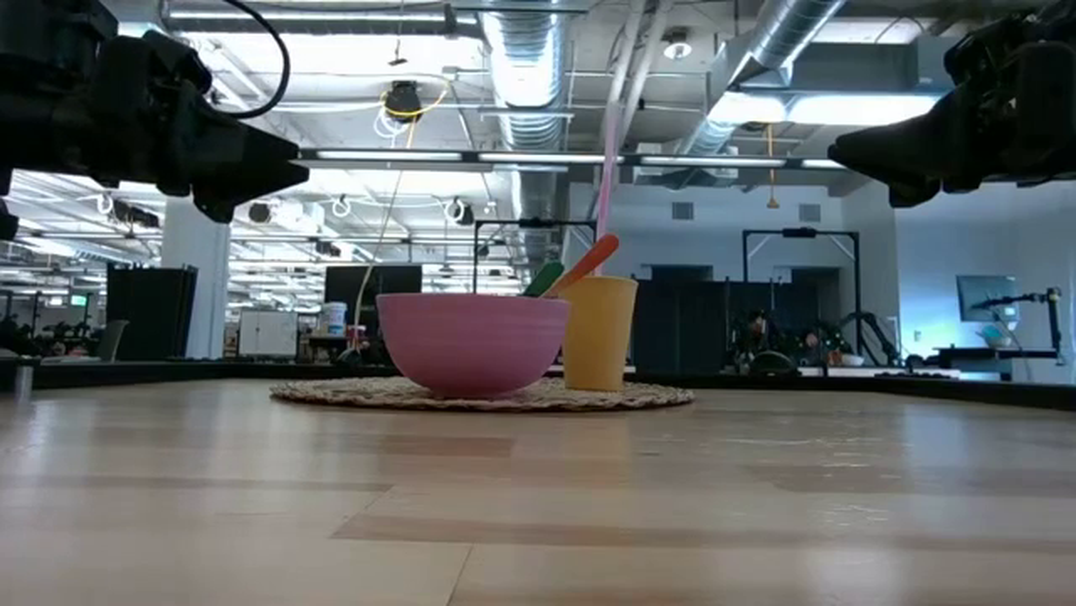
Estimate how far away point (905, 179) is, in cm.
41.8
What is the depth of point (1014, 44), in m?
0.359
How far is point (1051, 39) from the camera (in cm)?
34.9
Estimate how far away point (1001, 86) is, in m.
0.367
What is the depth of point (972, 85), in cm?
40.2
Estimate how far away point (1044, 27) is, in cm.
35.0
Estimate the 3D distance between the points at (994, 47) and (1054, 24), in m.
0.031
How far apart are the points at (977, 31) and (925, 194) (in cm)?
12.3
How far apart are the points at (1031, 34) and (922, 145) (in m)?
0.085
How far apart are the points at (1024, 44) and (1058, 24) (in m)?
0.021
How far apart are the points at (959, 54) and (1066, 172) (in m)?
0.113
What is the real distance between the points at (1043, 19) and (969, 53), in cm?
4.6
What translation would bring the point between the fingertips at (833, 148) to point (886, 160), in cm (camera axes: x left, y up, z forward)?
-2.4, -1.6, -2.7
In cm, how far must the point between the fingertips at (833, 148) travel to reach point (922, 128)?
5.6
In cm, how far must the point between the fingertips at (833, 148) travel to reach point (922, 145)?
5.6
